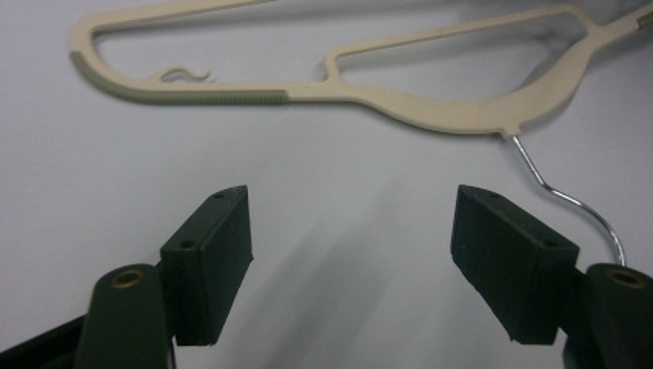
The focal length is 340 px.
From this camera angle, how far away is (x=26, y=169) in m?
0.146

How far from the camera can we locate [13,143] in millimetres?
153

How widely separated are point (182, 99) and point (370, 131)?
0.097 metres

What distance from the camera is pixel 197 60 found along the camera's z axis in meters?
0.185

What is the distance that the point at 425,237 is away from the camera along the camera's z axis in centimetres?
13.7

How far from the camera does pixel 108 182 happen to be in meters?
0.145

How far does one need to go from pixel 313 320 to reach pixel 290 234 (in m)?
0.034

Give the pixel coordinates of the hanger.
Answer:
(430, 111)

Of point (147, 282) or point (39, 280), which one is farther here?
point (39, 280)

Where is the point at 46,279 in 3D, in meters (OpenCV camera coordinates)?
(-0.104, 0.035, 0.123)

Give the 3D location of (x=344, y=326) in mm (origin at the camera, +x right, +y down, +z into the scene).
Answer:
(6, 51, 119)

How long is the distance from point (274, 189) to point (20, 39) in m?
0.179

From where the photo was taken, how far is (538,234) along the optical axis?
0.235 feet

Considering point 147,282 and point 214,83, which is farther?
point 214,83

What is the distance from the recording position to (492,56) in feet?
0.646

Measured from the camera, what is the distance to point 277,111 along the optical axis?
0.554ft

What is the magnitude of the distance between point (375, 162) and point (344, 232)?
0.038 m

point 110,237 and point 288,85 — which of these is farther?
point 288,85
